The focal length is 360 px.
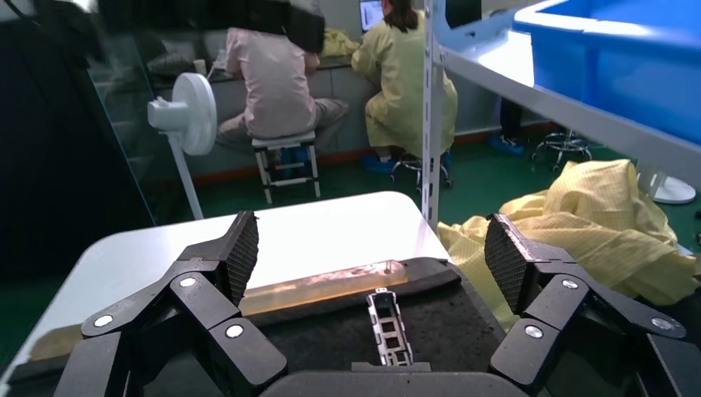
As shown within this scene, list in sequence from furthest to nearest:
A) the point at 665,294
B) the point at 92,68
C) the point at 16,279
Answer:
the point at 16,279 → the point at 92,68 → the point at 665,294

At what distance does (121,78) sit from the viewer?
5.641ft

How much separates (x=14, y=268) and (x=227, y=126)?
4.184 ft

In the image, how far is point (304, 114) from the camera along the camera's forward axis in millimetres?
2112

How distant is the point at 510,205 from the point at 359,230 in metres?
0.312

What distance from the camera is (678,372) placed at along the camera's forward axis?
0.241ft

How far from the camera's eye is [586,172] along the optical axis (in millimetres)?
592

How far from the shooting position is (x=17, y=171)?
1.474 metres

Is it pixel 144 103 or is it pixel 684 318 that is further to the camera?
pixel 144 103

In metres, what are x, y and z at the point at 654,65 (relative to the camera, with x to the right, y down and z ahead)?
(0.178, -0.081, 0.211)

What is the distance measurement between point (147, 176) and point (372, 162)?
1.394m

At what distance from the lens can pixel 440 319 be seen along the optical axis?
0.419 metres

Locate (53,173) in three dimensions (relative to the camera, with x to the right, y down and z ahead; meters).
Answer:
(-1.265, -0.124, 1.507)

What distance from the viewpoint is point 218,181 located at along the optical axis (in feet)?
8.619

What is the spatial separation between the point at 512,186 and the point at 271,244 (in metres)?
2.041

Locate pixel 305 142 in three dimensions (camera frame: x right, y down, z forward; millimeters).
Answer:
(-289, -365, 2199)

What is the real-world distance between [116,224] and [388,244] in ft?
5.308

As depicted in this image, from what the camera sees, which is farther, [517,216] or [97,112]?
[97,112]

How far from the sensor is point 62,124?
1417 mm

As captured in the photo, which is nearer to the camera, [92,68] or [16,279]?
[92,68]

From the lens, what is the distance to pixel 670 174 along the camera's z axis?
21.5 centimetres

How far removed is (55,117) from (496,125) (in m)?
2.752

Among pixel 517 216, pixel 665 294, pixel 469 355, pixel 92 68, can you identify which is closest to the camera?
pixel 469 355
